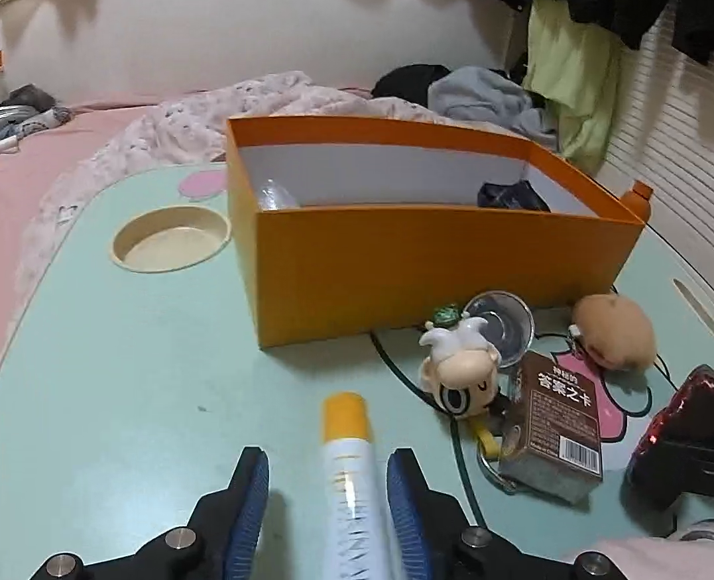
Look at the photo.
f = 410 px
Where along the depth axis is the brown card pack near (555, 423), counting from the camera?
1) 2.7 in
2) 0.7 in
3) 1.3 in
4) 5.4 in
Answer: 4
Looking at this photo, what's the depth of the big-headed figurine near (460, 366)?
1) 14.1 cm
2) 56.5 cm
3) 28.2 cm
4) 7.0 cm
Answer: 1
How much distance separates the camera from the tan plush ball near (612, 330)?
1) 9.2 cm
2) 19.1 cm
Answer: 2
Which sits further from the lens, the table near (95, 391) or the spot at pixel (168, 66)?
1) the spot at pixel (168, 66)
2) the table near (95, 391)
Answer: 1
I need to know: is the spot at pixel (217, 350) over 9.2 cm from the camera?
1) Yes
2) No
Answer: 1
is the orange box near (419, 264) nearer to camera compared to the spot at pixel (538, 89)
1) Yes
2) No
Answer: 1
